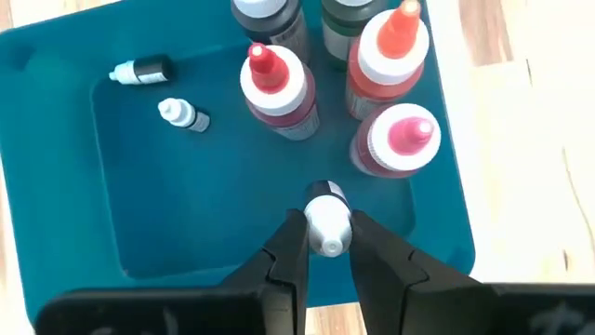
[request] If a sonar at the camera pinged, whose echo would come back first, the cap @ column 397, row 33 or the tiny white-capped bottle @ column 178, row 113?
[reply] the cap
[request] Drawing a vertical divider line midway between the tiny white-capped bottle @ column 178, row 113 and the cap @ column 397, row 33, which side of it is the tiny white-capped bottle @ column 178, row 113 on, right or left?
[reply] left
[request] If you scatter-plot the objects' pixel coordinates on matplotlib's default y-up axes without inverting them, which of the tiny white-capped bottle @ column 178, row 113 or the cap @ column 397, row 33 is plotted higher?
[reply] the tiny white-capped bottle
